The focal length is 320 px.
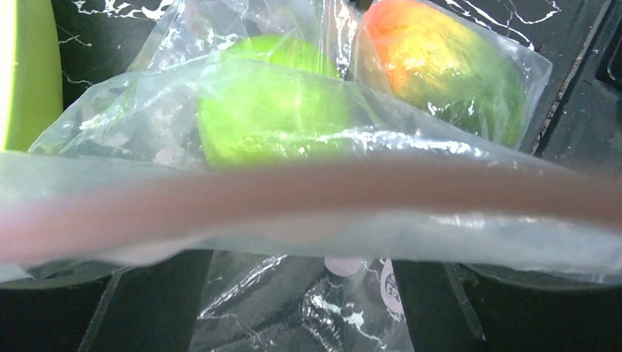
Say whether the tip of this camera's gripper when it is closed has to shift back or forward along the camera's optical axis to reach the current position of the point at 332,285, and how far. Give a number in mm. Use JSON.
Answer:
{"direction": "forward", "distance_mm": 37}

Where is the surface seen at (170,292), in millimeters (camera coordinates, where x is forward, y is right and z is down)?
(100, -43, 36)

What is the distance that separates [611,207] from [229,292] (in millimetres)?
279

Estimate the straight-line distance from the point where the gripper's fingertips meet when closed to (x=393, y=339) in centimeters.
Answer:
10.0

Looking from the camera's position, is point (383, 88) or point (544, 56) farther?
point (544, 56)

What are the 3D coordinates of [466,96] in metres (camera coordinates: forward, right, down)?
(0.179, 0.092, -0.047)

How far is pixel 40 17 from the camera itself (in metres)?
0.151

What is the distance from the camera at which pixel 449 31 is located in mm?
183

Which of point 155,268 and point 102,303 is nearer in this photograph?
point 102,303

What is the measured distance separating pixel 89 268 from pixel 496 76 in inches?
8.46

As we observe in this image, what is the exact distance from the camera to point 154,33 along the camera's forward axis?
0.208m

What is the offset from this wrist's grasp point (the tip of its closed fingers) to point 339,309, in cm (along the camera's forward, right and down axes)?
(3.4, 2.3, 5.8)

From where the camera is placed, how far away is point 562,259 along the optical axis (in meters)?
0.211

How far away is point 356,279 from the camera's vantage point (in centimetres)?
18.9

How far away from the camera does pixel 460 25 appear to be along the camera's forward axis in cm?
18.8

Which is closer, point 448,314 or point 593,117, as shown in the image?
point 448,314

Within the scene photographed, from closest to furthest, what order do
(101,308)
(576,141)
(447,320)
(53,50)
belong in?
1. (101,308)
2. (447,320)
3. (53,50)
4. (576,141)

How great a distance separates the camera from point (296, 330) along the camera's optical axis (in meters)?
0.177

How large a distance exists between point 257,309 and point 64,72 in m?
0.187

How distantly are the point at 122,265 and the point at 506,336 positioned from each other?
91 mm

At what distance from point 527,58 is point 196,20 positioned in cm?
25.3

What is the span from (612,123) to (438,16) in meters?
0.184

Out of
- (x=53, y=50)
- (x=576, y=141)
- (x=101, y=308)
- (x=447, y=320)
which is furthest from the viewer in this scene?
(x=576, y=141)

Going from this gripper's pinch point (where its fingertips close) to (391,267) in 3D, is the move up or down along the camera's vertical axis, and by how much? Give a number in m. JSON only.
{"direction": "down", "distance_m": 0.036}

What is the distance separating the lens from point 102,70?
0.649ft

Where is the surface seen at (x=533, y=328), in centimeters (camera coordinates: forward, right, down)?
(5.5, 4.0, 2.6)

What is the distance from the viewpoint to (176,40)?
0.677 feet
